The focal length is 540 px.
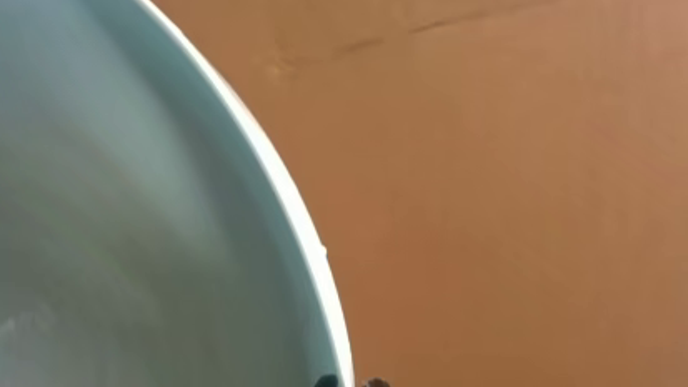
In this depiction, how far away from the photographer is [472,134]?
48.2cm

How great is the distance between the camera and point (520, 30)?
419 mm

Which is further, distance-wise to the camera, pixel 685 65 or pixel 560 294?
pixel 560 294

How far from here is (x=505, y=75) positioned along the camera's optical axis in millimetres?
445

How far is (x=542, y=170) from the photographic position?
49.6 cm

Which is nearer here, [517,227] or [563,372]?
[517,227]

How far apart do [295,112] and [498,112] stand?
17.8 cm

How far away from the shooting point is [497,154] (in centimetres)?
49.1

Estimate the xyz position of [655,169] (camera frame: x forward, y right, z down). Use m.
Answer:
(0.476, 0.277, -0.021)

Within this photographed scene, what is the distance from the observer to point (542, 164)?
492mm

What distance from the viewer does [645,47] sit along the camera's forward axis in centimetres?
41.2

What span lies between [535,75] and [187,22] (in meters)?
0.285

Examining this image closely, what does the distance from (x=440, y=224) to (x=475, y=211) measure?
38mm

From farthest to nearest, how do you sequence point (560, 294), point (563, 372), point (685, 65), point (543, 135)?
point (563, 372) → point (560, 294) → point (543, 135) → point (685, 65)

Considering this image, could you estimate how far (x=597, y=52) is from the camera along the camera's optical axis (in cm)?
42.0

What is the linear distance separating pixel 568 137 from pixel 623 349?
30.6 centimetres

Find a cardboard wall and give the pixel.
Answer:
(622,127)

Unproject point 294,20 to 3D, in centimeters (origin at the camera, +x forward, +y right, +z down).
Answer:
(43.4, -4.0, -13.7)
